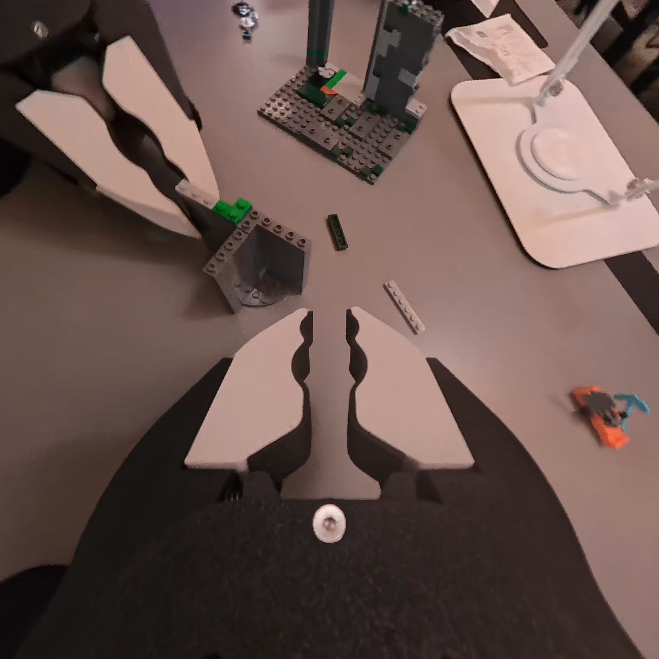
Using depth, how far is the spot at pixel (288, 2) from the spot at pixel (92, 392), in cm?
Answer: 43.6
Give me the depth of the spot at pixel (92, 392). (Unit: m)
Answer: 0.179
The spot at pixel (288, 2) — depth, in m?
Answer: 0.306
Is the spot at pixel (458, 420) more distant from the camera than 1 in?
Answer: Yep.
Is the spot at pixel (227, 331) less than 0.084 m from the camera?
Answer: Nope.
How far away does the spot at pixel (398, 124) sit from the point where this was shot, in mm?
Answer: 269
